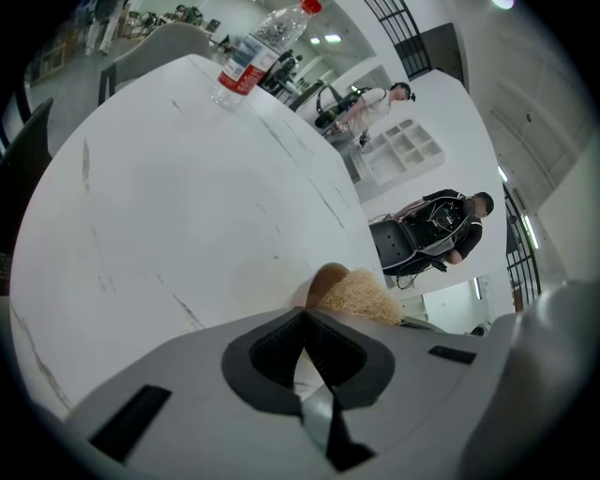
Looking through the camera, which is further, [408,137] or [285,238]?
[408,137]

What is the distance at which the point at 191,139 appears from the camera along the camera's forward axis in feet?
0.399

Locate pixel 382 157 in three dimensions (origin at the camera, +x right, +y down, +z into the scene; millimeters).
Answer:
(1413, -1383, 2073)

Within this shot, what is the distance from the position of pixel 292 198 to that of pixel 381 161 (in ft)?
8.683

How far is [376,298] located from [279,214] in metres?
0.151

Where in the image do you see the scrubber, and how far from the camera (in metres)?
(365,301), 0.121 metres

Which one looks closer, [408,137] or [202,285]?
[202,285]

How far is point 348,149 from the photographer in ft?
6.551

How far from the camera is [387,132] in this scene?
1.945m

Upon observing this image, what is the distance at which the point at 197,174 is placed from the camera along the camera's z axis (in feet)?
0.391

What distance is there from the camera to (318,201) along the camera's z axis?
28.5cm

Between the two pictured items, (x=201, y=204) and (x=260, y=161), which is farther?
(x=260, y=161)

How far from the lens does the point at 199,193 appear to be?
0.381 ft

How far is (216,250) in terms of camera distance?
11.3 centimetres

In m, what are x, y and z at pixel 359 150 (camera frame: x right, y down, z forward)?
(0.907, -1.367, 1.927)

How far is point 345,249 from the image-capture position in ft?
0.977

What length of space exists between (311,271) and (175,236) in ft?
0.532

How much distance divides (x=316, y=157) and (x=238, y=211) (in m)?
0.330
